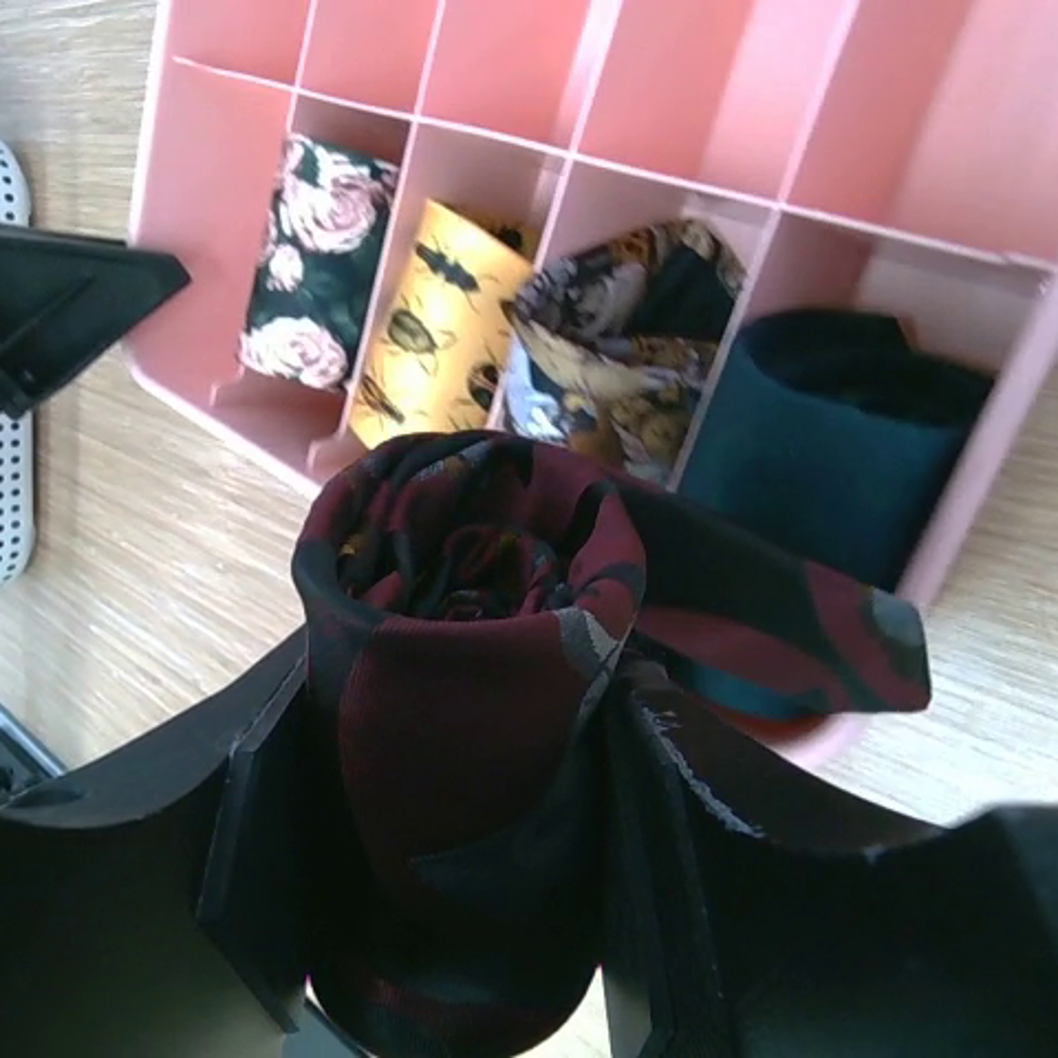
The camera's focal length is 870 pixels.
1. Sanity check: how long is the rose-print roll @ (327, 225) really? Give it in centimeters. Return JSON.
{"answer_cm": 7.2}
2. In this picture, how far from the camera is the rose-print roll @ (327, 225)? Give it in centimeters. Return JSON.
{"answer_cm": 26.2}
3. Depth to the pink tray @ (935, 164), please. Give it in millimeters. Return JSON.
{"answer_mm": 227}
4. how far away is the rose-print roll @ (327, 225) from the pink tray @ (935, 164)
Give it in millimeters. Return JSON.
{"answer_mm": 171}
